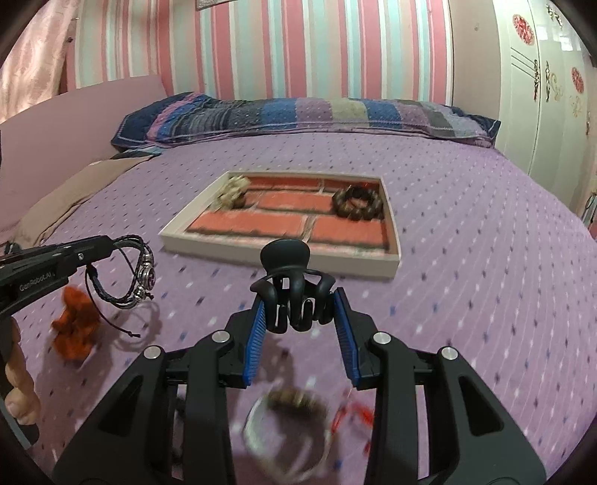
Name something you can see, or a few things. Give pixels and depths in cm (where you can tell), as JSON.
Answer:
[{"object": "orange scrunchie", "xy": [75, 325]}, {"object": "tray", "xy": [274, 222], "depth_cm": 37.1}, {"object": "red cord", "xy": [364, 415]}, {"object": "watch", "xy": [287, 407], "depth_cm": 13.8}]

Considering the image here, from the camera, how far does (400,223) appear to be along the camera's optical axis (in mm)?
357

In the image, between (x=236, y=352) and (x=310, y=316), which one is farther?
(x=310, y=316)

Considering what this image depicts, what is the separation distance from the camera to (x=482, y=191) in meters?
0.449

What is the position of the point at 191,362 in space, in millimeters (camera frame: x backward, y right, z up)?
(-63, -36, -42)

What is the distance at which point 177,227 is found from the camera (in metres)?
0.344

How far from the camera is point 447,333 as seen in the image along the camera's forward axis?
18.7 cm

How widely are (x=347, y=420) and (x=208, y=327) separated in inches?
6.34

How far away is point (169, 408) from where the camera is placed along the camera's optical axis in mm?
52

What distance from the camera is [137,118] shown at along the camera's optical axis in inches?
40.27

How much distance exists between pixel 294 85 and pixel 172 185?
1.290 metres

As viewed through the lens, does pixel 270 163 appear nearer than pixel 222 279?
No

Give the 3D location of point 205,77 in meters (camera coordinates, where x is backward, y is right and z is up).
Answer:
(-1.357, -0.717, 1.234)

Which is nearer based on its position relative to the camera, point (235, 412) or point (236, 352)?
point (236, 352)

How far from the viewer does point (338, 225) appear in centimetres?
35.6

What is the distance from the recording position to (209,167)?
2.123 ft

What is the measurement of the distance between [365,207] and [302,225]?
10.9 cm

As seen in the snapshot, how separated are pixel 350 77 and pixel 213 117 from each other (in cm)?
99.2
